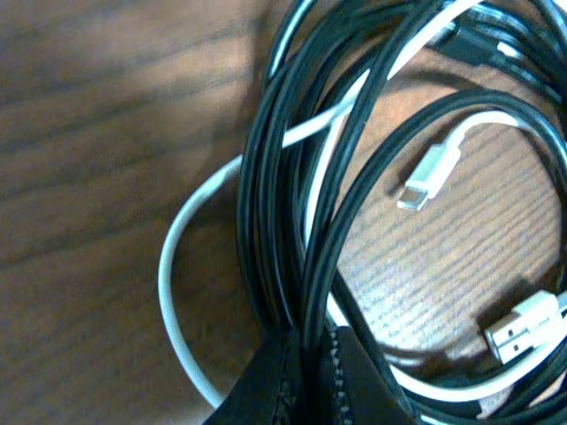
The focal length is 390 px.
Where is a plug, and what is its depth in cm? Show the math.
Location: (520, 332)
Edge pixels: (490, 349), (559, 306)
Apparent size = √((559 - 490)² + (349 - 306)²) = 81 px
Physical size ≈ 2.7 cm
Depth = focal length · physical size / apparent size = 390 · 2.7 / 81 = 13.0 cm
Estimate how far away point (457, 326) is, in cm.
12.6
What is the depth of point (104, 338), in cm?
9.5
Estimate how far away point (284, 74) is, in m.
0.10
